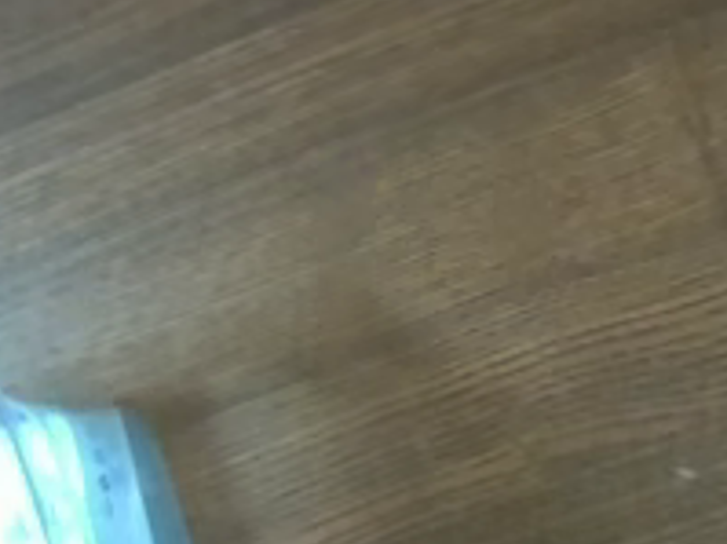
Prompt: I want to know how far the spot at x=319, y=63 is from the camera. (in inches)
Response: approximately 13.9 inches

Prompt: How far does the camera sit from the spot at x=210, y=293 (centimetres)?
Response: approximately 35.7 centimetres

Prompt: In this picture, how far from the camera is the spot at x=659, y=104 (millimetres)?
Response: approximately 328 millimetres

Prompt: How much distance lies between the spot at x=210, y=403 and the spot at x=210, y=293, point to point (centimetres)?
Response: approximately 3.2 centimetres

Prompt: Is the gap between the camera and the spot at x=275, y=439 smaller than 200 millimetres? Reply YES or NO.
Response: NO

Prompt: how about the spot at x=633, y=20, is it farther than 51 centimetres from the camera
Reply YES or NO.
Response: NO

